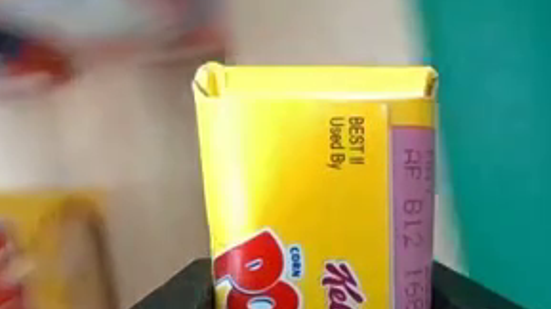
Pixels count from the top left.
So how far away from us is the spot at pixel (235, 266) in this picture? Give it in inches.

3.5in

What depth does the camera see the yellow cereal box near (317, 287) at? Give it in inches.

3.4in

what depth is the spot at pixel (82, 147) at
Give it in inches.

10.1in

